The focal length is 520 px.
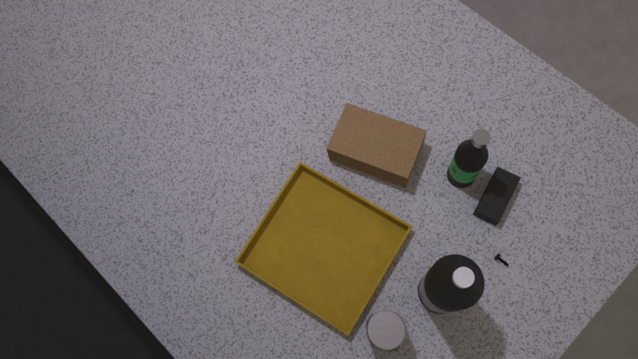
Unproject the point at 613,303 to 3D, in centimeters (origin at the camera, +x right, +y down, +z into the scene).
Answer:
(96.9, 40.9, 172.6)

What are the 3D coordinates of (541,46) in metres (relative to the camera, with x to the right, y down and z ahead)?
(0.848, -0.506, 1.999)

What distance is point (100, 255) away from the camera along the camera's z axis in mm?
1158

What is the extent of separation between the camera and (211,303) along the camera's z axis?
1.103m

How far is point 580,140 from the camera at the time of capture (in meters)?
1.114

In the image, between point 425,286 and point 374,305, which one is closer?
point 425,286

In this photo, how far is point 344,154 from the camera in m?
1.081

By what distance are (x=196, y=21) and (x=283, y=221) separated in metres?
0.556

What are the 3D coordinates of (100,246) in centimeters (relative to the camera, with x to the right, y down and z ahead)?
(-48.4, 14.9, 116.4)

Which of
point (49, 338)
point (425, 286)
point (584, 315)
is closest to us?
point (49, 338)

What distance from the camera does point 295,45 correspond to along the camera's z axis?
4.097 ft

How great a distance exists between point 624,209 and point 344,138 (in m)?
0.585

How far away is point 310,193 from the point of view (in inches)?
44.99

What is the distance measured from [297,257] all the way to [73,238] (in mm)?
511

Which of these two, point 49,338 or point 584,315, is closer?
point 49,338

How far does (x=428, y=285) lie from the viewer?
84.9 centimetres

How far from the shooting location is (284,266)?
1.105 m

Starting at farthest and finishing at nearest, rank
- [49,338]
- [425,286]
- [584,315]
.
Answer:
1. [584,315]
2. [425,286]
3. [49,338]

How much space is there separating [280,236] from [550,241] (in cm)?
55.5

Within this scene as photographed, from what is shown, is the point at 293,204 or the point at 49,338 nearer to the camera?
the point at 49,338

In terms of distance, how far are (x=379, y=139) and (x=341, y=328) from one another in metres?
0.387

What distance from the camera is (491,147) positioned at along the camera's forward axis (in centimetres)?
113.1

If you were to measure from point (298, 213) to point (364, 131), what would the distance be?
8.87 inches
